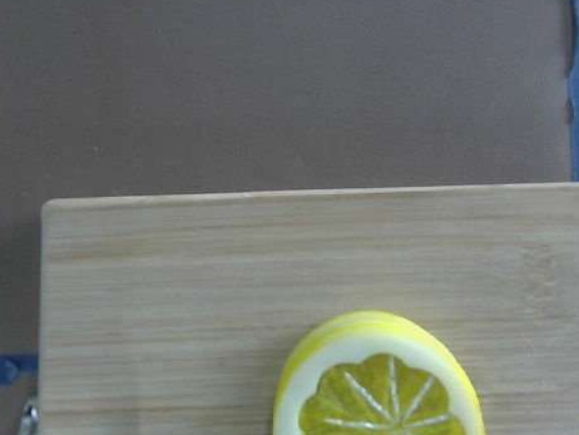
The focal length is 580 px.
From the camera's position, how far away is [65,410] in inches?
6.87

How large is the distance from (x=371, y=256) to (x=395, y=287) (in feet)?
0.039

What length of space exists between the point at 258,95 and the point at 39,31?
3.22 inches

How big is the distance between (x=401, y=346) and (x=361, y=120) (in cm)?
8.3

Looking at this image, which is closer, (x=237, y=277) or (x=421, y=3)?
(x=237, y=277)

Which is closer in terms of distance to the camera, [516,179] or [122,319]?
[122,319]

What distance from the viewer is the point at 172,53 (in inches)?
8.03

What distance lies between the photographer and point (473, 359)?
177mm

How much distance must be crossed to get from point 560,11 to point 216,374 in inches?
6.82

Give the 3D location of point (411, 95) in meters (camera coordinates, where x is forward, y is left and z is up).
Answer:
(0.205, -0.043, 0.043)

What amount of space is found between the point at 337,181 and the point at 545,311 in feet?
0.252

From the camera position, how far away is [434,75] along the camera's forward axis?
20.6 cm

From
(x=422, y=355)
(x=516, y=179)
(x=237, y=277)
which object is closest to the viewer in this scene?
(x=422, y=355)

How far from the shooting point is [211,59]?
0.204m

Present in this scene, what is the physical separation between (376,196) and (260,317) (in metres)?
0.053

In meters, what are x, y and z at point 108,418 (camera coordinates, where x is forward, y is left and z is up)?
(0.175, 0.055, -0.060)

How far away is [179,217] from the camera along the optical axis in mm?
182

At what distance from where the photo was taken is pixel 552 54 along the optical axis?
0.680 feet

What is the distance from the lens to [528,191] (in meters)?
0.184

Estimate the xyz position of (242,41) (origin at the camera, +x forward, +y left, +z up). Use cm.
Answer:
(20.5, 1.7, 6.3)

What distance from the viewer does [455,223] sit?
182 millimetres

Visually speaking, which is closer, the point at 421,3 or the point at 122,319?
the point at 122,319

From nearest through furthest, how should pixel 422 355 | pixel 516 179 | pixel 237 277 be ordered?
pixel 422 355
pixel 237 277
pixel 516 179
